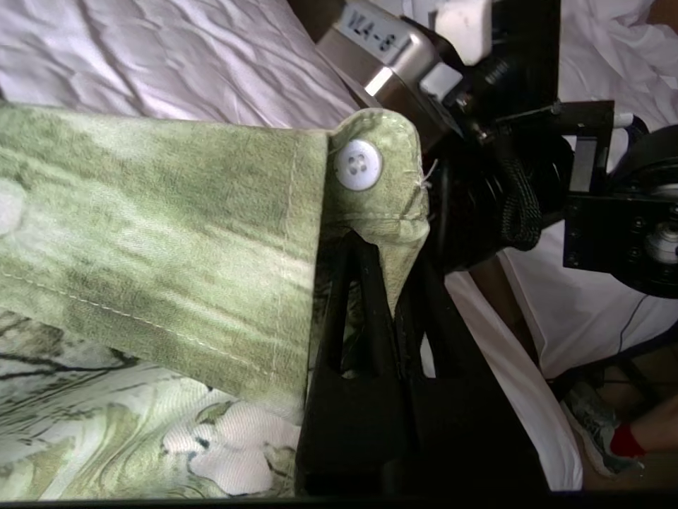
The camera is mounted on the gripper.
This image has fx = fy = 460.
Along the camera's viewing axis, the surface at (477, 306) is 23.3 inches out.
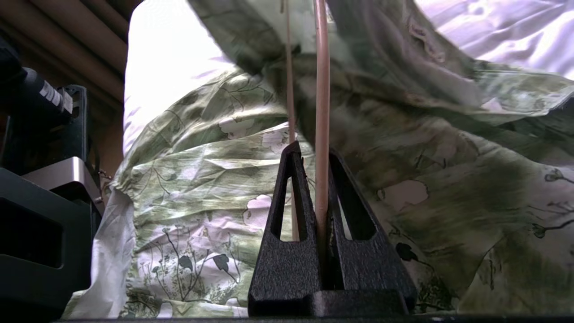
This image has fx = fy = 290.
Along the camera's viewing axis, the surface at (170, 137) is 16.7 inches out.
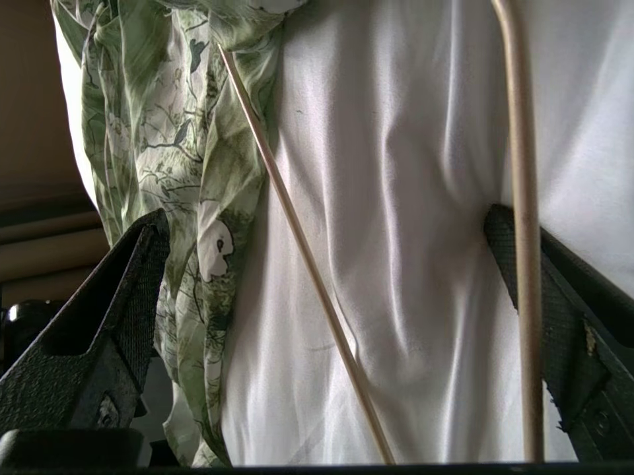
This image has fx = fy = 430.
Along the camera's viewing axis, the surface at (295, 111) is 6.1 inches out.
